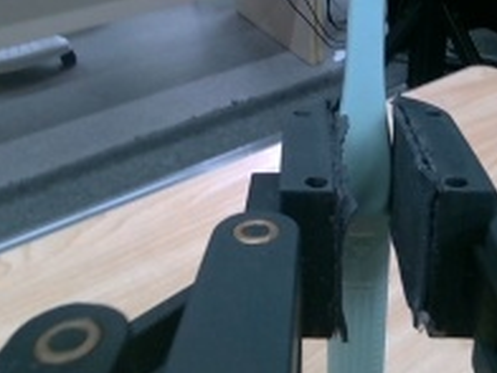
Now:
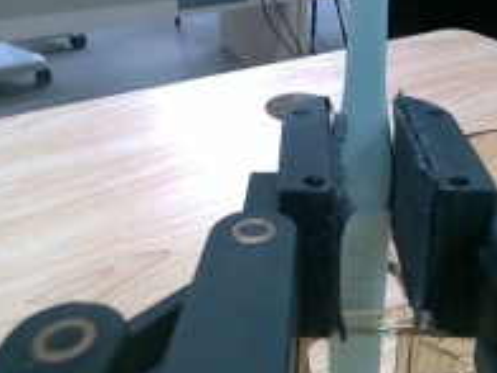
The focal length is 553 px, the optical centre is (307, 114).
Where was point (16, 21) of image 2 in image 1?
[41, 20]
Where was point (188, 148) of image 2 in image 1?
hidden
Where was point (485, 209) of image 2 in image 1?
on the gripper
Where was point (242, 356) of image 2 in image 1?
on the gripper
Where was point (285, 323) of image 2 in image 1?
on the gripper
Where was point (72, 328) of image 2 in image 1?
on the gripper
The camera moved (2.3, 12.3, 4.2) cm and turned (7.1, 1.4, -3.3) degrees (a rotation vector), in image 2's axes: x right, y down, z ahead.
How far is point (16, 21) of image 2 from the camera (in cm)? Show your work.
Same point in image 1: (41, 20)
Lens distortion: small
Without the rotation = (41, 20) rotated by (-7.1, -1.4, 3.3) degrees = (32, 73)
Shift in y = 73 − 21 = 52 px
Pixels from centre = 73 − 114 = -41 px
Depth = (focal length × move down − pixels from centre × move ahead) ÷ shift = (553 × 12.3 − (-41) × 4.2) ÷ 52 = (6801.9 − (-172.2)) ÷ 52 = 6974.1 ÷ 52 = 134.1 cm
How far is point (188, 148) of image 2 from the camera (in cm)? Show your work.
Same point in image 1: hidden, so can't triangulate
Depth ≈ 35.0 cm
